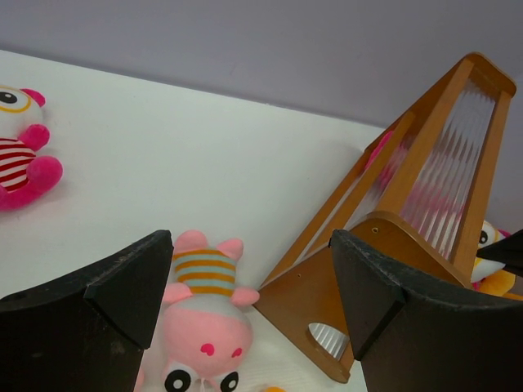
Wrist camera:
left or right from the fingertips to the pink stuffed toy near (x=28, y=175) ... left
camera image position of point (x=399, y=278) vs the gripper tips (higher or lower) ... lower
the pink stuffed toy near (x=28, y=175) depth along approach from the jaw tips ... 7.7 in
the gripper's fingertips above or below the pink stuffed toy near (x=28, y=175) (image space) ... below
